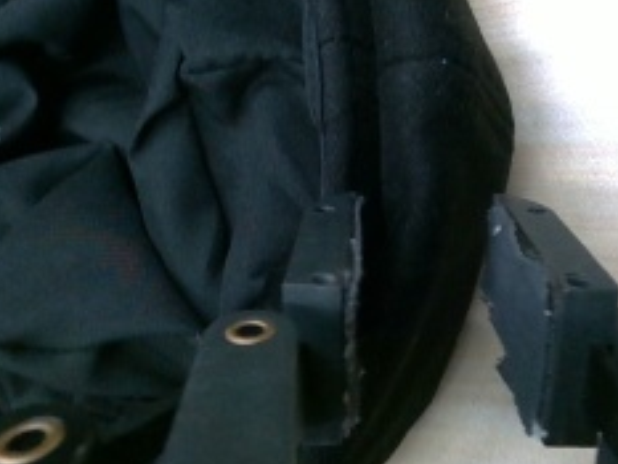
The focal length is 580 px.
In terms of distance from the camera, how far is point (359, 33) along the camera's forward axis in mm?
118

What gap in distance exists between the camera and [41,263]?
0.174 metres

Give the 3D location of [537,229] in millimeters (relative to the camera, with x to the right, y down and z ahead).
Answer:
(35, 0, 86)

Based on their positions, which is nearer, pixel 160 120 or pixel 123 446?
pixel 123 446

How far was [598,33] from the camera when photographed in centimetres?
14.4

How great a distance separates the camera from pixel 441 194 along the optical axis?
107 millimetres

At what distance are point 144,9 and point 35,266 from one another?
8.8 cm

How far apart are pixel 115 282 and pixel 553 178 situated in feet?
0.405

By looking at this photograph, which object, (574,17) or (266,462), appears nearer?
(266,462)

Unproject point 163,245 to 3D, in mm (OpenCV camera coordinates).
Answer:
(-41, 4, 172)

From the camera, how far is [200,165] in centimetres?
17.1

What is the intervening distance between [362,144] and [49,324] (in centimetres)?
10.3

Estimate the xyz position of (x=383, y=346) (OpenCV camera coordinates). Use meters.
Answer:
(0.014, 0.021, 0.105)

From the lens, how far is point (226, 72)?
0.161m

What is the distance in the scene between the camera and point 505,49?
0.520 ft

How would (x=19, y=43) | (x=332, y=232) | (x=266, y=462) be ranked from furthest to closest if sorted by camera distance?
1. (x=19, y=43)
2. (x=332, y=232)
3. (x=266, y=462)

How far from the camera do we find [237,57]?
15.9cm

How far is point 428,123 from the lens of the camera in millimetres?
107

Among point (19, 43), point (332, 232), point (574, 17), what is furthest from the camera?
point (19, 43)

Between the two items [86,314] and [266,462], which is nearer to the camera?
[266,462]

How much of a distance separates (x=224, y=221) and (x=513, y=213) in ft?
0.315

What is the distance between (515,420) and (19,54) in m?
0.191

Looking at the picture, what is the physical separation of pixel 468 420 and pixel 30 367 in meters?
0.119
